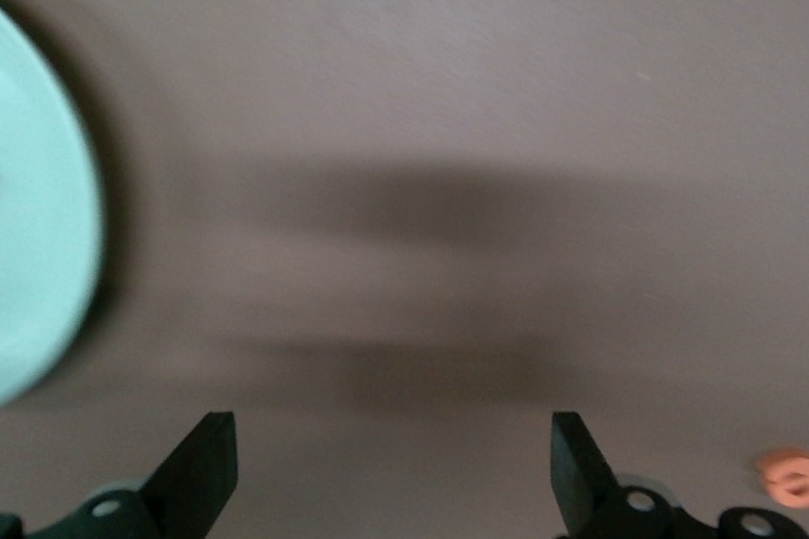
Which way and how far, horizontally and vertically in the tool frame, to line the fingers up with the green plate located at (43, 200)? Shift 15.2 centimetres to the left and 6.6 centimetres up.
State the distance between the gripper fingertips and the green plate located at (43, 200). Looks like 17.7 centimetres.
